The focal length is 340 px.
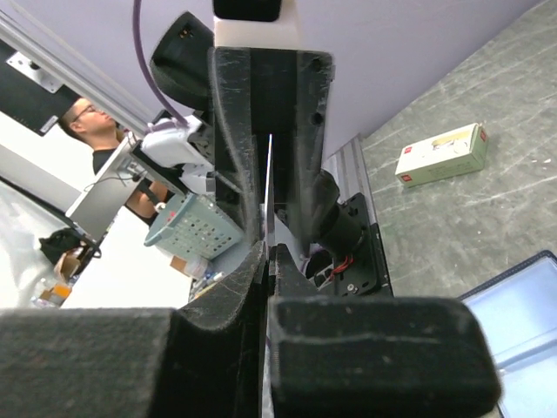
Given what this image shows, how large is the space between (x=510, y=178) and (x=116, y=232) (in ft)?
10.150

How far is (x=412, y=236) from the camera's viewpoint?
446mm

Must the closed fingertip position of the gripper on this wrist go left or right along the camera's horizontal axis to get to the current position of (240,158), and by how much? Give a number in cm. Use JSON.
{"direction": "left", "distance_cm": 2.1}

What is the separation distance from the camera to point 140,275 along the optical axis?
2.842 meters

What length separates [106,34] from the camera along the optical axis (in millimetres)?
652

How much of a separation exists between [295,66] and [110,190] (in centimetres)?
91.4

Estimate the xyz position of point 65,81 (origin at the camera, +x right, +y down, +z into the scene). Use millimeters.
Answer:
(-454, -259, 700)

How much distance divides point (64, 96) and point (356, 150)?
76.0 cm

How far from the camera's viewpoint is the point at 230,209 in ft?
0.746

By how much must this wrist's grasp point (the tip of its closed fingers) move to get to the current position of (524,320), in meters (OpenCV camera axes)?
(0.204, 0.079, 0.135)

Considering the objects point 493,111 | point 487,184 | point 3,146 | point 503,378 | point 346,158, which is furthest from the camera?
point 3,146

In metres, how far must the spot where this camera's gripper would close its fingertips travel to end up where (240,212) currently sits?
0.075

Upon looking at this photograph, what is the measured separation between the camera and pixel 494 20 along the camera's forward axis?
1.858 ft

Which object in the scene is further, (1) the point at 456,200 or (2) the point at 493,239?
(1) the point at 456,200

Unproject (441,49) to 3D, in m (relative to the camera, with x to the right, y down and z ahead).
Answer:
(0.278, -0.279, 0.602)

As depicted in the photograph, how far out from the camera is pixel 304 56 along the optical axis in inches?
7.89

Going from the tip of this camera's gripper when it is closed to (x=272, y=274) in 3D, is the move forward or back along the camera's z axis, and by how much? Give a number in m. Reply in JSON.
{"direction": "back", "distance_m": 0.047}

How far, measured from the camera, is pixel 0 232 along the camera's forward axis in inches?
106.52

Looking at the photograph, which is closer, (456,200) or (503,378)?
(503,378)

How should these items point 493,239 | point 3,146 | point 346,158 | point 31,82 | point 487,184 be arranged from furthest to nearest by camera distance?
point 3,146 → point 31,82 → point 346,158 → point 487,184 → point 493,239

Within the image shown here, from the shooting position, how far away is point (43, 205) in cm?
299.9

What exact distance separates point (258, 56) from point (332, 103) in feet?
1.683

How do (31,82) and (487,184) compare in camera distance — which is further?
(31,82)

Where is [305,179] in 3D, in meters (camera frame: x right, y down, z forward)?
(0.011, -0.014, 0.183)

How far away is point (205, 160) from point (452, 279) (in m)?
0.325

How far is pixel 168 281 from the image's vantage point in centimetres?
288.9

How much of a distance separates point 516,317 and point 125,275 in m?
2.948
